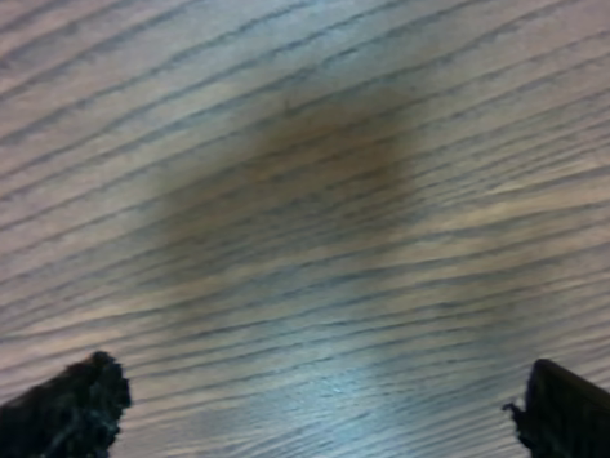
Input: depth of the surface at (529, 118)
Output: 135 mm
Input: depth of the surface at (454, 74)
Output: 131 mm
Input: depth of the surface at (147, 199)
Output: 145 mm
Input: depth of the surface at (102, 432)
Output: 88 mm
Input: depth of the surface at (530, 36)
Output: 128 mm
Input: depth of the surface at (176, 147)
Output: 140 mm
